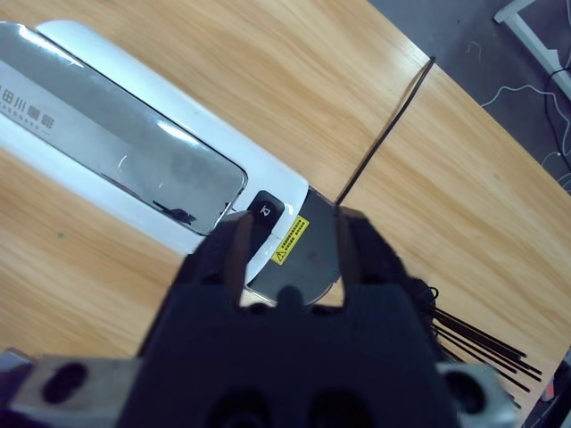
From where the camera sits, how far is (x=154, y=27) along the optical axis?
1.120ft

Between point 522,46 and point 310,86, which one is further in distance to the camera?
point 522,46

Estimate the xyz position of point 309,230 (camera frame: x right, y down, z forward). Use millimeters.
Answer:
(15, 4, 230)

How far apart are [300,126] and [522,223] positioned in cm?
43.9

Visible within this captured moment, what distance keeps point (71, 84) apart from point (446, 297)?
21.34 inches

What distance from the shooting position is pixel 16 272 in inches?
13.15

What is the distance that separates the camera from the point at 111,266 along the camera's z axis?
1.167 feet

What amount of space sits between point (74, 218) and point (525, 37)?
76.02 inches

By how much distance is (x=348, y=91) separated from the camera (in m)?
0.396

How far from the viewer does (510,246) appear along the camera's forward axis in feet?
1.558

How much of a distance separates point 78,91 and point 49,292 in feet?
1.068

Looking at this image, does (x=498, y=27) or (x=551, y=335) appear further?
(x=498, y=27)

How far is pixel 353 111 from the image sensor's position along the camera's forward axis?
0.400 metres

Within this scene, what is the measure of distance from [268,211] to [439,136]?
1.279 feet

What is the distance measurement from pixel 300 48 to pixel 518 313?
1.974 ft

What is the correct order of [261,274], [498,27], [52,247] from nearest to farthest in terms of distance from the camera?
[261,274] → [52,247] → [498,27]

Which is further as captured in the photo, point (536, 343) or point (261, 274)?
point (536, 343)

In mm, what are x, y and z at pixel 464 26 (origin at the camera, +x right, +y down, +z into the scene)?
(814, -947, 1223)

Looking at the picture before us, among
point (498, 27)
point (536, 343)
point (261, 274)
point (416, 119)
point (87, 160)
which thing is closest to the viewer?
point (87, 160)

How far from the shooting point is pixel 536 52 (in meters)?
1.273

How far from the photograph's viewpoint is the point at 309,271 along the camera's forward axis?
0.765 feet

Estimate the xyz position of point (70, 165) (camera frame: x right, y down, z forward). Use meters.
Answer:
(-0.129, -0.036, 0.153)

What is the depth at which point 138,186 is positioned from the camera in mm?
157
